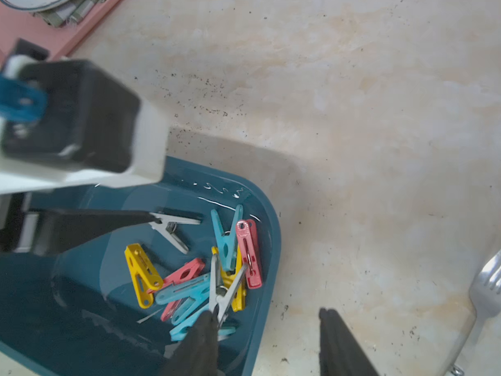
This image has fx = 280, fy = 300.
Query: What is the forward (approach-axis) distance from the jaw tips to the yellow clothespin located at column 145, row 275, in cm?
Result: I'd say 11.3cm.
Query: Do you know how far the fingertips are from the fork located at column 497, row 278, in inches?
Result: That's about 8.3in.
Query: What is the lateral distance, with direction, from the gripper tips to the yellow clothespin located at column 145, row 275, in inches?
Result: From here, 4.5in left.
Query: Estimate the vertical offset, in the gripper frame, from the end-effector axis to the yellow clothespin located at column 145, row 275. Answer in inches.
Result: The gripper should go 4.4in down.
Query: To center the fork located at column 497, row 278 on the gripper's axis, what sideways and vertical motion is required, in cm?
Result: It's 17.3cm right and 8.5cm down in the gripper's frame.
